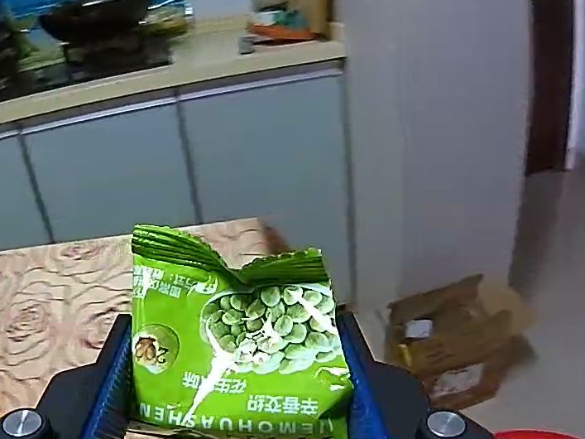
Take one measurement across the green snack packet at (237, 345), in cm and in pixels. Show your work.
Physical size: about 4.5 cm
Edges: (133, 330), (345, 362)
Size in the image = sqrt((345 - 133)^2 + (362 - 330)^2) = 214 px
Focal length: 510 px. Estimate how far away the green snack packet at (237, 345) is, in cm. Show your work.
Distance from the camera = focal length * physical size / size in the image = 510 * 4.5 / 214 = 10.7 cm
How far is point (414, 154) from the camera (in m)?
0.942
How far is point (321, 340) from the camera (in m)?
0.100
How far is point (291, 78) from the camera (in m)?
1.116
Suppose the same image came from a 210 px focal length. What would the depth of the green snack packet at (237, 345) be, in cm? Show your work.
Distance from the camera = focal length * physical size / size in the image = 210 * 4.5 / 214 = 4.4 cm
